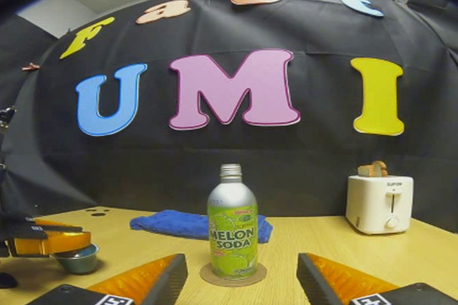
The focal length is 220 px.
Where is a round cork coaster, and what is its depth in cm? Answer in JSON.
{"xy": [233, 282], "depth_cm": 28.9}
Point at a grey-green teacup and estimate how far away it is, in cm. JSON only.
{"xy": [78, 261], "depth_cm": 23.4}
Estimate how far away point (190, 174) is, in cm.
67.7
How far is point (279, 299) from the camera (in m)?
0.244
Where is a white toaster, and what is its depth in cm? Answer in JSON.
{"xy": [379, 203], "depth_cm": 45.1}
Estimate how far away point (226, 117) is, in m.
0.622
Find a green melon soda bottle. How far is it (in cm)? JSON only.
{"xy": [232, 231], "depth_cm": 28.2}
